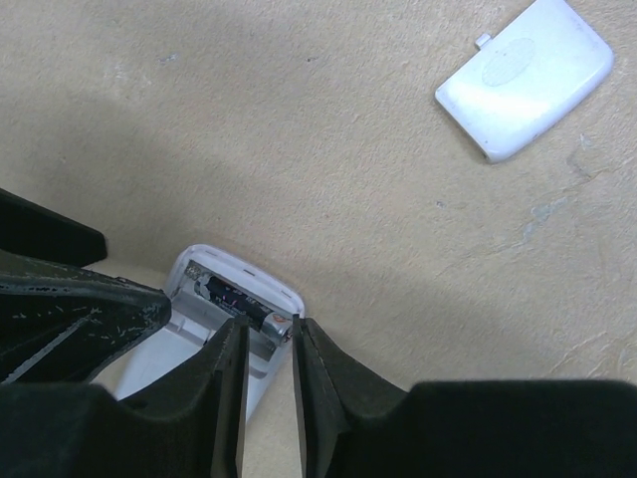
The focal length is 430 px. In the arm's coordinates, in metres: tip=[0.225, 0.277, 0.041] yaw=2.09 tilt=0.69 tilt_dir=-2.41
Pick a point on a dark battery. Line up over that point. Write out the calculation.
Dark battery: pixel (239, 297)
Where the gripper would land: (275, 313)
Offset right in the image ≈ -0.014 m
Offset up in the image ≈ 0.004 m
Image right, in the arm's axes = (cos(yaw), sin(yaw)) = (cos(2.09), sin(2.09)) = (-0.496, 0.868)
Image up, in the arm's axes = (-sin(yaw), cos(yaw)) = (-0.868, -0.496)
Move = offset right × image right + offset up × image up = -0.014 × (-0.496, 0.868) + 0.004 × (-0.868, -0.496) = (0.003, -0.014) m
New position = tip + move = (0.225, 0.277) + (0.003, -0.014) = (0.228, 0.263) m
Distance to move = √(0.003² + (-0.014)²) = 0.014 m
Lined up before moving (within 0.02 m)? 0.014 < 0.02, so yes
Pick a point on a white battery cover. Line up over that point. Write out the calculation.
White battery cover: pixel (527, 80)
Where the gripper would land: (275, 313)
Offset right in the image ≈ 0.083 m
Offset up in the image ≈ 0.081 m
Image right, in the arm's axes = (cos(yaw), sin(yaw)) = (cos(2.09), sin(2.09)) = (-0.496, 0.868)
Image up, in the arm's axes = (-sin(yaw), cos(yaw)) = (-0.868, -0.496)
Move = offset right × image right + offset up × image up = 0.083 × (-0.496, 0.868) + 0.081 × (-0.868, -0.496) = (-0.111, 0.032) m
New position = tip + move = (0.225, 0.277) + (-0.111, 0.032) = (0.114, 0.309) m
Distance to move = √((-0.111)² + 0.032²) = 0.116 m
Lined up before moving (within 0.02 m)? 0.116 ≥ 0.02, so no
